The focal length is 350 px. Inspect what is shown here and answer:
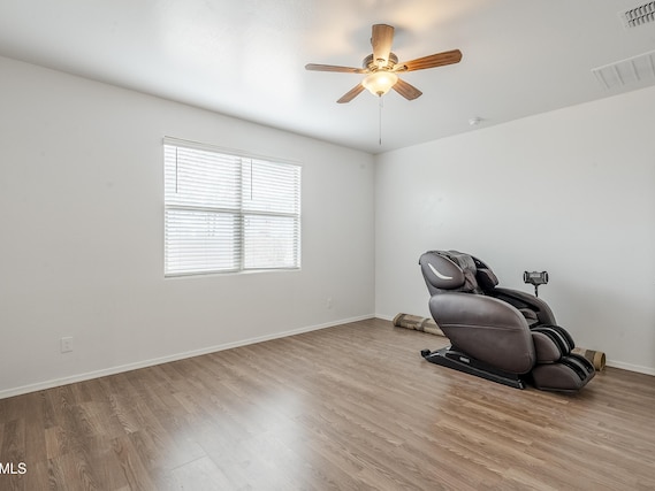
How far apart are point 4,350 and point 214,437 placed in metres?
1.90

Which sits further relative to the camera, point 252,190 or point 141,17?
point 252,190

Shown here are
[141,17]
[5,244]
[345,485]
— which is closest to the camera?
[345,485]

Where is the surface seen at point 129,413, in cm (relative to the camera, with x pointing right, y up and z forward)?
(-140, -118, 238)

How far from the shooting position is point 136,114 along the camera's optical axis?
3246 mm

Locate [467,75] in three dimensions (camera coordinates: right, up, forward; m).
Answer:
(1.19, 1.45, 3.00)

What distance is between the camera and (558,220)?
3.88 meters

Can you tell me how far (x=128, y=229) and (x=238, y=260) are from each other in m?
1.24

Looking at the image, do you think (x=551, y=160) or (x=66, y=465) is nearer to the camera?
(x=66, y=465)

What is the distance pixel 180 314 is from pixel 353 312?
269 centimetres

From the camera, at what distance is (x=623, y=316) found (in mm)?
3495

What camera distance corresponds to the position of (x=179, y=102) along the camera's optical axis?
351 centimetres

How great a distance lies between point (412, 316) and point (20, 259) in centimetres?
441

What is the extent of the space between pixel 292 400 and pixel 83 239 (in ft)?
7.43

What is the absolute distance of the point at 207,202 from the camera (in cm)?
375

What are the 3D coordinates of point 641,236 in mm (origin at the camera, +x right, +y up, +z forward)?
(2954, 87, 3409)

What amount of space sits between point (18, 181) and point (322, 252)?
3.36 m

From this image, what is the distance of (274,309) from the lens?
4.35m

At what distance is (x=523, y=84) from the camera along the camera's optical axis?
3222 mm

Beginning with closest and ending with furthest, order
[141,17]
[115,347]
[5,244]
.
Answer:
[141,17] < [5,244] < [115,347]

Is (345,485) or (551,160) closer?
(345,485)

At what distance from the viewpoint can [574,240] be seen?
12.4 ft

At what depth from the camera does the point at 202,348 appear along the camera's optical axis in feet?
12.1
